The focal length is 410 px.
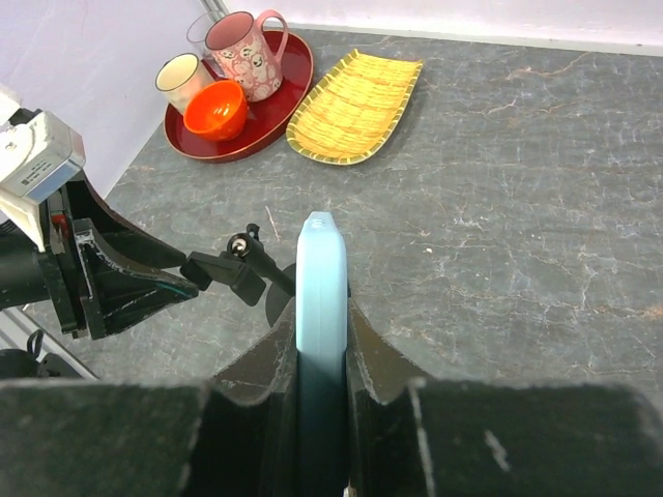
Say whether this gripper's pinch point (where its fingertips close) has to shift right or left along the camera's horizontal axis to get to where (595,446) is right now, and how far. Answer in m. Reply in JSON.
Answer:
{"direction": "right", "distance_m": 0.022}

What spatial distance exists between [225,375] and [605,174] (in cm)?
52.3

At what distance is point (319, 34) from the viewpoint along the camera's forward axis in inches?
29.67

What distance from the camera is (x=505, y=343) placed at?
0.421 meters

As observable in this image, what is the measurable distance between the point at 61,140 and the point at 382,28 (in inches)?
24.61

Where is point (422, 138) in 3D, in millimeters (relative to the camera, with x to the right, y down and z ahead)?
(130, -157, 571)

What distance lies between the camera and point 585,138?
0.490m

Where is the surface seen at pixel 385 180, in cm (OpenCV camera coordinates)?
(7.8, -9.5, 56.1)

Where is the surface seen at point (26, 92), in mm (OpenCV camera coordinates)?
(-500, -258, 660)

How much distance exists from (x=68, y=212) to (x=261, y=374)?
9.59 inches

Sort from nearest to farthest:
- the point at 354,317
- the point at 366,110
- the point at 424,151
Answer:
1. the point at 354,317
2. the point at 424,151
3. the point at 366,110

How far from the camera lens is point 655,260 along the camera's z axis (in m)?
0.408

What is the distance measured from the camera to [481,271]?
462mm

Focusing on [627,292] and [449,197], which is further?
[449,197]

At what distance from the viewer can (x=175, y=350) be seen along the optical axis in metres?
0.553

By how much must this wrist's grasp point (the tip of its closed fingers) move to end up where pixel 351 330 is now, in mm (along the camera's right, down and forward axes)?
(8, 1, -40)

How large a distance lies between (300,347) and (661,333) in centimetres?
43.3

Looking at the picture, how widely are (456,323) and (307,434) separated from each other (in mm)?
383

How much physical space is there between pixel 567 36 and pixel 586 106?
0.130m

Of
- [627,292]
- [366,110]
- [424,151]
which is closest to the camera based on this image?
[627,292]

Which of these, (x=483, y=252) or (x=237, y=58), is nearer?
(x=483, y=252)

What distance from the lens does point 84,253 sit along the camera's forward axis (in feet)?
0.852

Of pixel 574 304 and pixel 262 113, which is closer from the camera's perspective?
pixel 574 304

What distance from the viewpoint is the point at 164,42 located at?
826 mm

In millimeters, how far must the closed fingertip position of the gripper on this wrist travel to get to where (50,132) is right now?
192

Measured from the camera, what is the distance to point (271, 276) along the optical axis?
0.416 m

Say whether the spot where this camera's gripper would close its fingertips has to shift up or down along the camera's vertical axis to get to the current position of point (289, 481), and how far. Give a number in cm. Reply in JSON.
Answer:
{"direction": "down", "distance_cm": 2.6}
